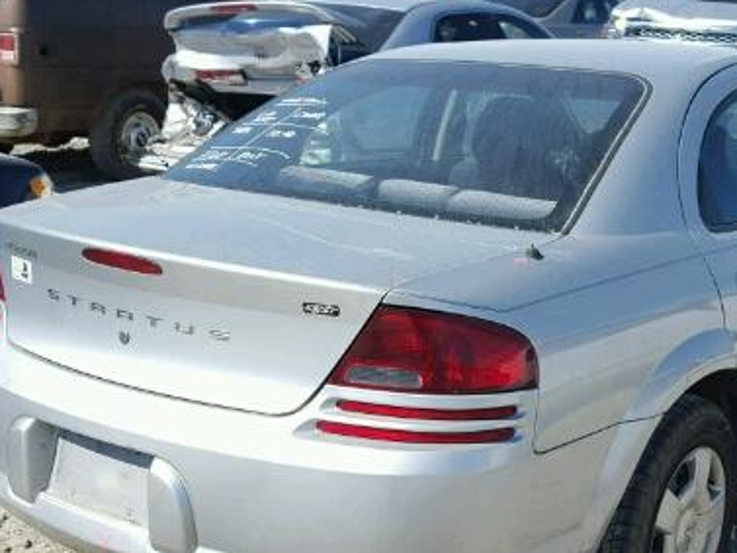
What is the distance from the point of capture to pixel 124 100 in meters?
10.4

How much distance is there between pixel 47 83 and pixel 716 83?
694 centimetres

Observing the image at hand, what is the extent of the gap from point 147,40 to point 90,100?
720 mm

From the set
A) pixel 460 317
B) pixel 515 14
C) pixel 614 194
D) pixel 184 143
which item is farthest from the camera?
pixel 515 14

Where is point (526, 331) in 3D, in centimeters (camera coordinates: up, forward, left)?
(-12, 278, -34)

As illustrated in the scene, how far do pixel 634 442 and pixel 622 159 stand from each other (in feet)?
2.55

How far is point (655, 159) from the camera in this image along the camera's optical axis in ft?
11.2

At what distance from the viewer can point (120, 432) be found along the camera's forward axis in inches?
115

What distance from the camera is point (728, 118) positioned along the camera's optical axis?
12.4 ft

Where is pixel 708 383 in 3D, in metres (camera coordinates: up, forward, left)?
(-0.29, 3.48, -0.92)

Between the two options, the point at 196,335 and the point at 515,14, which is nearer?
the point at 196,335

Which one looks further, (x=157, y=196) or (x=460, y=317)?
(x=157, y=196)

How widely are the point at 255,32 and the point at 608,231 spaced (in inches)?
204

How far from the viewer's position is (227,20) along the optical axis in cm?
830

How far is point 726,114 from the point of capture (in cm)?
378

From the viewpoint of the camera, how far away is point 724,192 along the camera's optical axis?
365 centimetres

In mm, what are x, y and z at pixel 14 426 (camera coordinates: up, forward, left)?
(-365, 3169, 856)

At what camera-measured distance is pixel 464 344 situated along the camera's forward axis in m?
2.72

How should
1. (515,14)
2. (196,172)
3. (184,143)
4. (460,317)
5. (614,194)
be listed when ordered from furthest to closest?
(515,14)
(184,143)
(196,172)
(614,194)
(460,317)

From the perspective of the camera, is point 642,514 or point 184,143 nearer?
point 642,514

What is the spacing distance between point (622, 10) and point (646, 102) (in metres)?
11.2

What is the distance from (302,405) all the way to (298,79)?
18.3 feet

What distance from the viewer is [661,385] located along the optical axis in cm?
313
